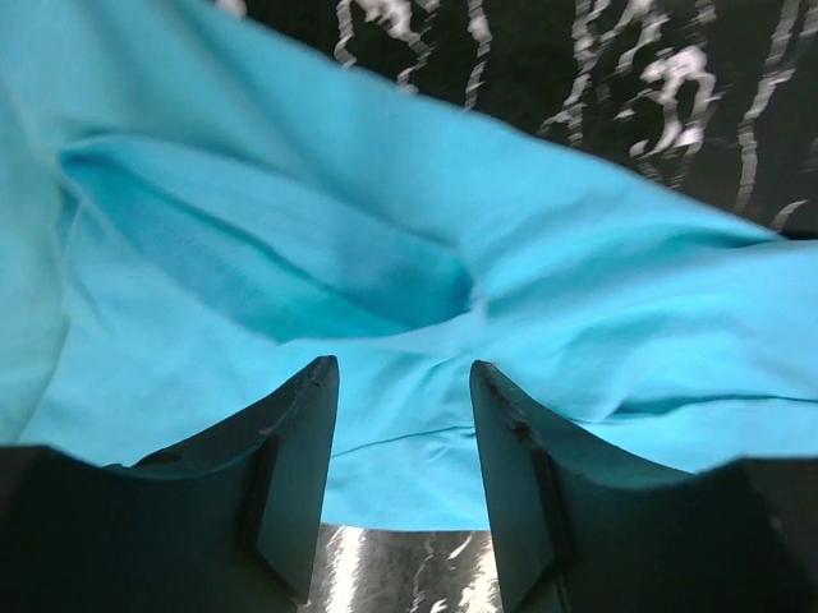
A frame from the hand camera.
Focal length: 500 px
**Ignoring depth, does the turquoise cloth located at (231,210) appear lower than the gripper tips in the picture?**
No.

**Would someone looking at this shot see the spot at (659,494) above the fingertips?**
No.

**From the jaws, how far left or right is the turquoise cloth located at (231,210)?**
6.9 centimeters to the left.

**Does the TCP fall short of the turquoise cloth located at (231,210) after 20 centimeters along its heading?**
No.

